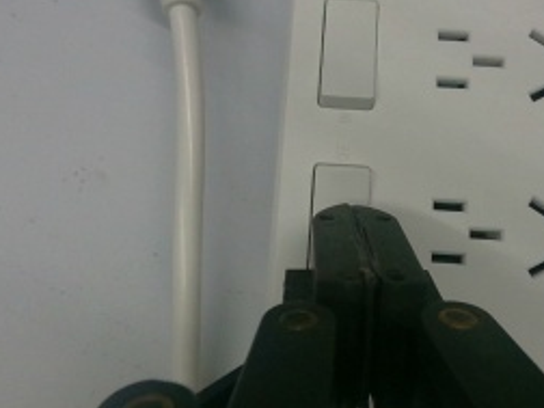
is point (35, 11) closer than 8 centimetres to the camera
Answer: no
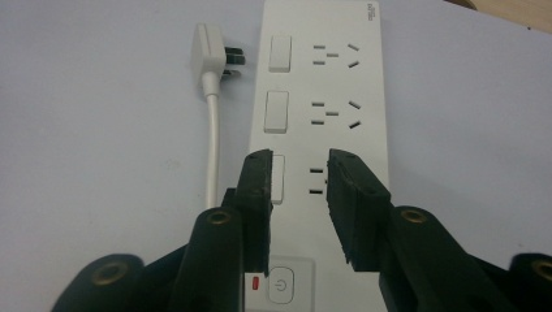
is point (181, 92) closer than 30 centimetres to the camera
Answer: yes
